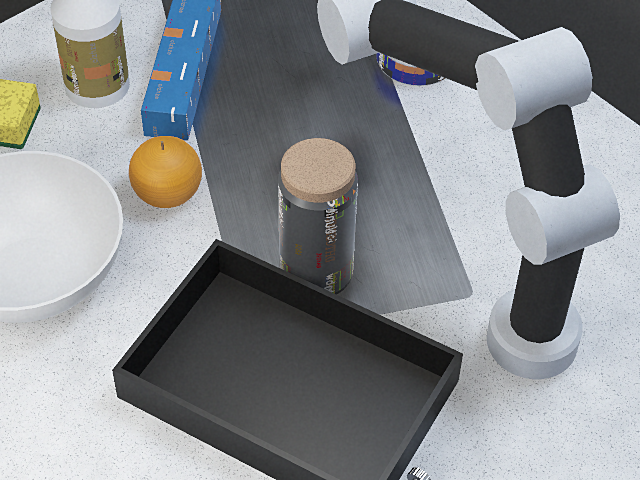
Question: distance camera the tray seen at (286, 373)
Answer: 1.21 meters.

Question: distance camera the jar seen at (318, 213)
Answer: 1.16 meters.

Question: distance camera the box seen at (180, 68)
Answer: 1.39 meters.

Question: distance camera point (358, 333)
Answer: 1.23 meters.

